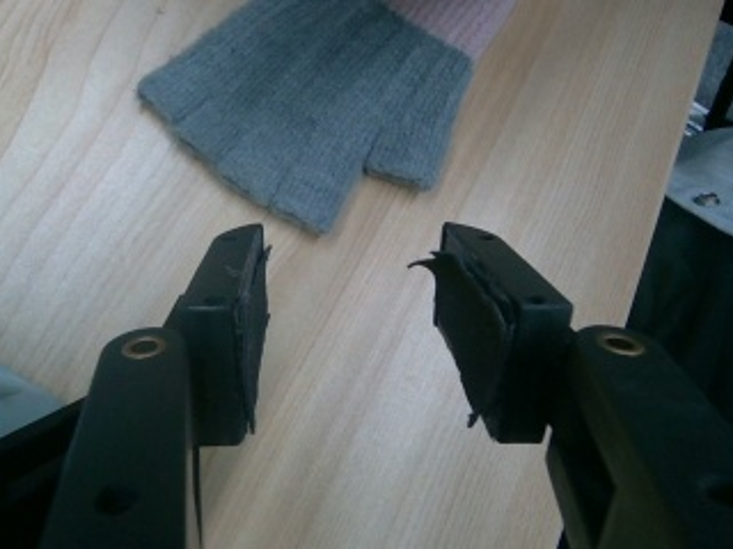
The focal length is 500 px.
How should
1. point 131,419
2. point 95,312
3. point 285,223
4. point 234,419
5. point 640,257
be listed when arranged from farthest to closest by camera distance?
point 640,257
point 285,223
point 95,312
point 234,419
point 131,419

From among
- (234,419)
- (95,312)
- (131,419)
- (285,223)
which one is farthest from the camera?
(285,223)

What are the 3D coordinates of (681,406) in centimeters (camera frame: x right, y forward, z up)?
(3.9, 6.5, -1.6)

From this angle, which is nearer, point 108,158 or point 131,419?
point 131,419

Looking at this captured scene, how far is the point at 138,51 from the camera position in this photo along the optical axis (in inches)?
7.58

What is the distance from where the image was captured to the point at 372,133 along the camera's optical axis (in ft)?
0.684

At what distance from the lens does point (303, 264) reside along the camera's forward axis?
0.611 ft

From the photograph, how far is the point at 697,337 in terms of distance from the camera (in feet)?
0.741

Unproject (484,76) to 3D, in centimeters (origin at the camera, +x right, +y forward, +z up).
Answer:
(5.4, 23.4, 9.1)

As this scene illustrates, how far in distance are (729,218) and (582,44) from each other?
0.109m

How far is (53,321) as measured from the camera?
15.7 cm

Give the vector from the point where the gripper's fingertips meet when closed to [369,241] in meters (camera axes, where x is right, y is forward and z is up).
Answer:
(0.006, 0.088, 0.008)

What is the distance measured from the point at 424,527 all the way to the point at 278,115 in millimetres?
163

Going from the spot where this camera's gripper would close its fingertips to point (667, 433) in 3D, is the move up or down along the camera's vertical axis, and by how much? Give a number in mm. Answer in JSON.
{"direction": "down", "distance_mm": 23}

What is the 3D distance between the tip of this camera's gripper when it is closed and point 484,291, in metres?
0.032

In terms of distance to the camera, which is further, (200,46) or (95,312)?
(200,46)

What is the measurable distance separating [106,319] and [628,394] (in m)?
0.155

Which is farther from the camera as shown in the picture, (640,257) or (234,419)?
(640,257)

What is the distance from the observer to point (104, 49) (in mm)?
189

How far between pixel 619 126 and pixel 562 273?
86 millimetres

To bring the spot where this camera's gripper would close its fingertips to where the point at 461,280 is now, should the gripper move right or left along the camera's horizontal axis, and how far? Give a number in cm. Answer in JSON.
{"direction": "right", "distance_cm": 2.4}

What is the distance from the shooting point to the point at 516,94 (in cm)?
23.6

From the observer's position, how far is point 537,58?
0.806ft

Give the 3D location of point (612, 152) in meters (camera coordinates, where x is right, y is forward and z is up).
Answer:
(0.114, 0.242, 0.057)

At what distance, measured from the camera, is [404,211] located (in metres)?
0.204

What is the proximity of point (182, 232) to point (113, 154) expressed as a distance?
40mm

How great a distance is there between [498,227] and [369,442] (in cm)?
10.3
